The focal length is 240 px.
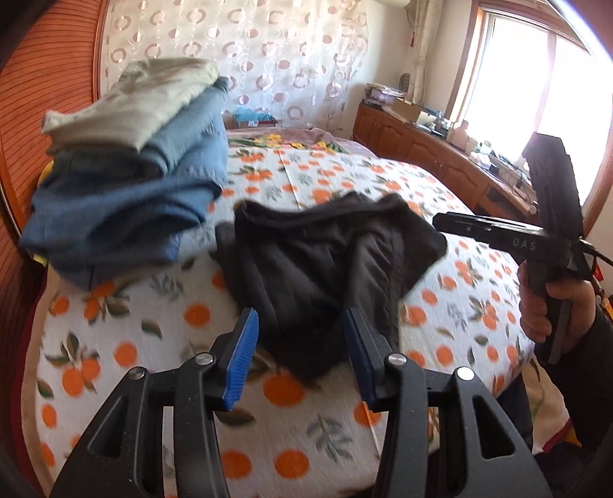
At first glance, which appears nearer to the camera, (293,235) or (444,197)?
(293,235)

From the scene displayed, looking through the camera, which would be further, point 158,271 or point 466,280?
point 466,280

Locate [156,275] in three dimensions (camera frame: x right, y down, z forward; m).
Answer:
(-0.113, 0.011, 0.163)

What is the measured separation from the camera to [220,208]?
23.4cm

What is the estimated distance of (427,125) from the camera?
1433mm

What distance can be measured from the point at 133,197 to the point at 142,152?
0.027 m

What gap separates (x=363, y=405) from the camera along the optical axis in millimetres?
127

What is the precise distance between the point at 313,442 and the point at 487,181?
1496mm

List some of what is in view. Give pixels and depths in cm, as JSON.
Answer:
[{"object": "wooden cabinet", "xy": [433, 157], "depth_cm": 131.6}, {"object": "orange-print bed cover", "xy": [127, 345], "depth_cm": 12.1}]

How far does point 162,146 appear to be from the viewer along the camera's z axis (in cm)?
11.4

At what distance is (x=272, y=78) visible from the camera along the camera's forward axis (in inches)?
57.60

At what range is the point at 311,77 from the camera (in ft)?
4.997

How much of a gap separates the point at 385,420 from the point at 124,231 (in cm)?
20.8

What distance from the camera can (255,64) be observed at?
1333 millimetres

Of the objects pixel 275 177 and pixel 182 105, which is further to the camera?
pixel 275 177

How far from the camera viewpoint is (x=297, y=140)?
115.8 centimetres

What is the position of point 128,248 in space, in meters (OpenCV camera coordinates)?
(-0.124, -0.009, 0.139)

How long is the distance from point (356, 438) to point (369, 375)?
8.1 centimetres
